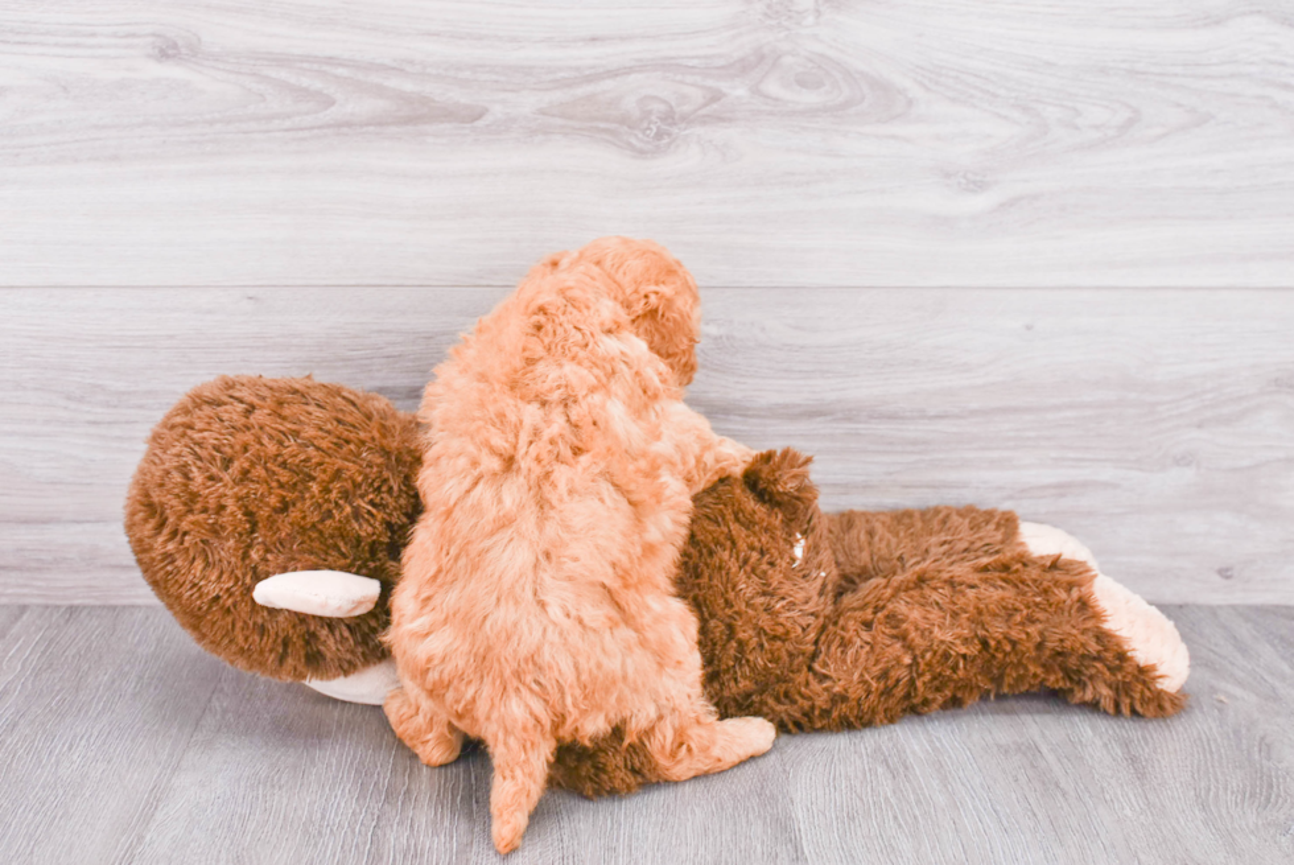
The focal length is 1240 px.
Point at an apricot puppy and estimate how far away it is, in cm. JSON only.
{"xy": [565, 534], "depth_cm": 62.6}
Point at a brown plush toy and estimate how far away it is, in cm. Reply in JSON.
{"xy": [736, 576], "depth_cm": 70.6}
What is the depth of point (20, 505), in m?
0.850
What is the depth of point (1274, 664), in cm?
81.5
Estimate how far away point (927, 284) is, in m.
0.804
